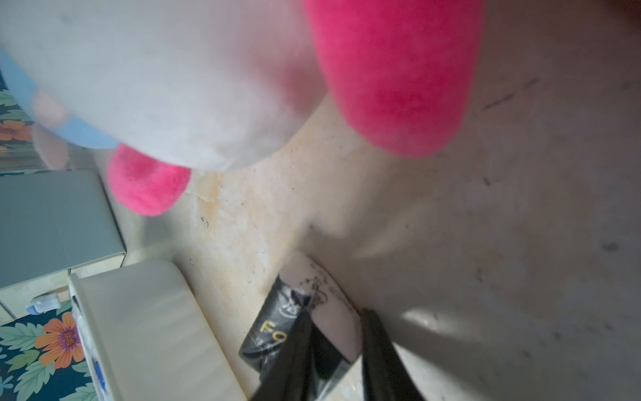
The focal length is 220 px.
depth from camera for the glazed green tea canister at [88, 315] This photo doesn't show any glazed green tea canister.
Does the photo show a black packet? Yes
